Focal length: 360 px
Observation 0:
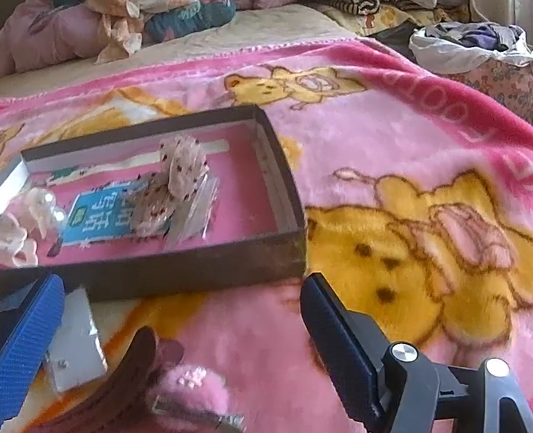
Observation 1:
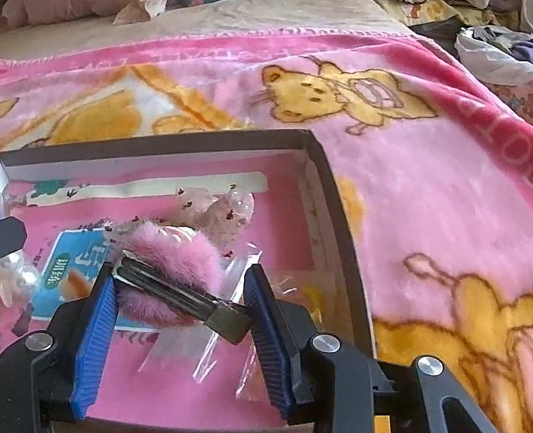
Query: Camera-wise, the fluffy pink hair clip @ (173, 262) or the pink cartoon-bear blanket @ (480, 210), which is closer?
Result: fluffy pink hair clip
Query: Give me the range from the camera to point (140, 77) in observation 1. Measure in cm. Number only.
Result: 47.7
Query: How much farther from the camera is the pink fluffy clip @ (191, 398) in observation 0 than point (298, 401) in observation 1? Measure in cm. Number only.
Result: 8.5
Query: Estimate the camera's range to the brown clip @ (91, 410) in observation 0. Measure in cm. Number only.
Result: 16.4
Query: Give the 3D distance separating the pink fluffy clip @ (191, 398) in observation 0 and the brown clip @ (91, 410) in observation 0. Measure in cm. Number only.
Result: 6.4
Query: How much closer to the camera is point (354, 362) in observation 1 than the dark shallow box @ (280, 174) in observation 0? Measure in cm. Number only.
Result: 22.1
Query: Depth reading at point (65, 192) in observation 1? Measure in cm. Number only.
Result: 29.0
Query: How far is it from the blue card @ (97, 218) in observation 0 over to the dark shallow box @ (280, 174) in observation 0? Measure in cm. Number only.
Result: 16.6
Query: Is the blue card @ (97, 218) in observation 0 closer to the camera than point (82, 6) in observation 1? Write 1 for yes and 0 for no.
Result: 1
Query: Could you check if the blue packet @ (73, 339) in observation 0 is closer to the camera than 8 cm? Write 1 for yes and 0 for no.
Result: 0
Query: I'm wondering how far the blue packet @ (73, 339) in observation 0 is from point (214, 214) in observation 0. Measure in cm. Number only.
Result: 15.2
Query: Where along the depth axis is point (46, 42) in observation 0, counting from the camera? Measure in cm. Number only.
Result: 110.3
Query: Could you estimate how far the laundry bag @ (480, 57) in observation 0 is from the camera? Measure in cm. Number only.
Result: 99.9
